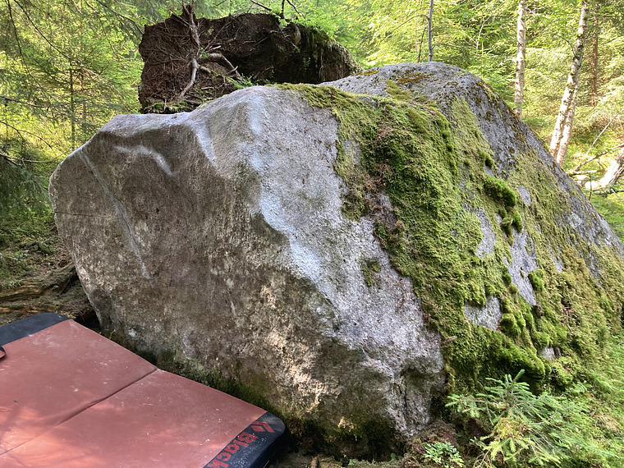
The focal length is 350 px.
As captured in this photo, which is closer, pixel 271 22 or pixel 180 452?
pixel 180 452

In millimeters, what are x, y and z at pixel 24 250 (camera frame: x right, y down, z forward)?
(-3692, 205, 4484)

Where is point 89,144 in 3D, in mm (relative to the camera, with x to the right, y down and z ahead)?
(-1856, -745, 2922)

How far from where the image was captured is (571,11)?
26.4 feet

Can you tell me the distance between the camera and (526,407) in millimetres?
2113

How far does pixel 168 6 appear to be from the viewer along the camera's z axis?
19.5 feet

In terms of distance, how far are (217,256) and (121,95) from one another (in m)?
5.37

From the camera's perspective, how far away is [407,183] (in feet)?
8.60

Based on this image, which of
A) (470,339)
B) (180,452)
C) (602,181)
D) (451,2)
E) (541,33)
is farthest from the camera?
(541,33)

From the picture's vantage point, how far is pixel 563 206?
13.9 feet

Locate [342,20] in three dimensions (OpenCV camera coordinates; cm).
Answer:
(68, -474, 777)

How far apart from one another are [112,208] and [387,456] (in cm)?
278

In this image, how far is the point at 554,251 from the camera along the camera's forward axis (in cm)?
366

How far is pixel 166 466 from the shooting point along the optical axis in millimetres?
1838

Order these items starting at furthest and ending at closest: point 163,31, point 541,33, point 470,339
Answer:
point 541,33
point 163,31
point 470,339

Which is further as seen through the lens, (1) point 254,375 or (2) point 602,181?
(2) point 602,181

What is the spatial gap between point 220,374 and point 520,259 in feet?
8.96

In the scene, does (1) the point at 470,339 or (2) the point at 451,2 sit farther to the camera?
(2) the point at 451,2

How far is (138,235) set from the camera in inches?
112

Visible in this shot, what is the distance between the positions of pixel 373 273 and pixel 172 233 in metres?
1.51

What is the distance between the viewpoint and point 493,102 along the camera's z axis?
12.5 feet

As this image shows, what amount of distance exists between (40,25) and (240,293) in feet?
23.9

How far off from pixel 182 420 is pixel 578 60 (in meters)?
10.1
